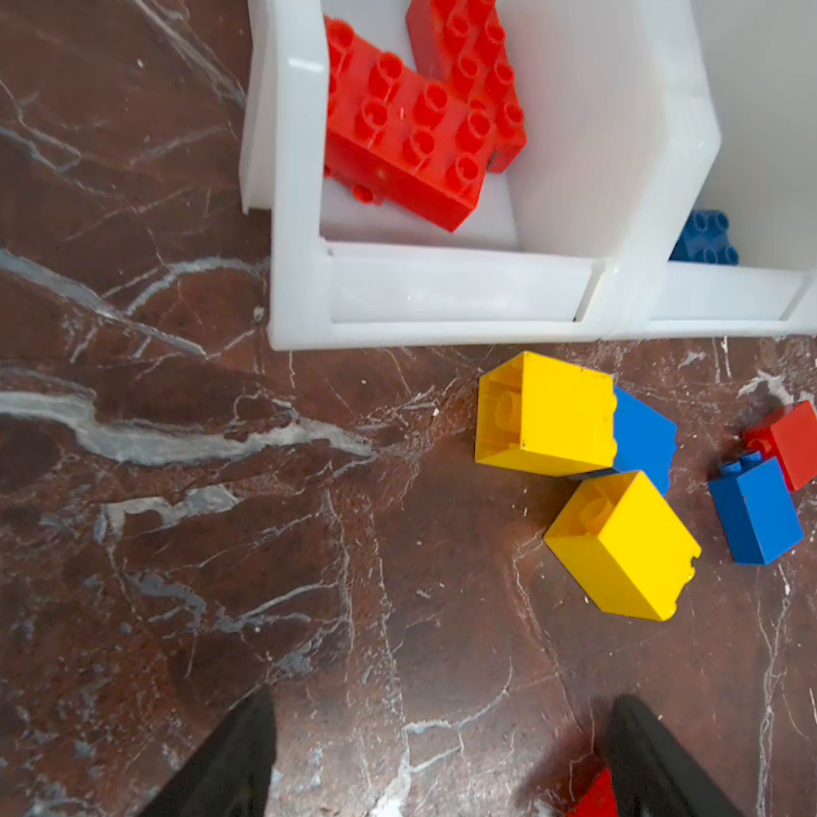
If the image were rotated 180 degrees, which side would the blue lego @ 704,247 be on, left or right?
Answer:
Left
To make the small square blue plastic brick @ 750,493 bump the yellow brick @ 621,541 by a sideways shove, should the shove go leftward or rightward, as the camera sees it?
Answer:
Leftward
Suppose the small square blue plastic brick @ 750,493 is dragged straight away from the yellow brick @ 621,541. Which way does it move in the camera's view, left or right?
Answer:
Right
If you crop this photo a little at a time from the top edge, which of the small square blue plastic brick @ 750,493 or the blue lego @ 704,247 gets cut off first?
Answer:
The blue lego
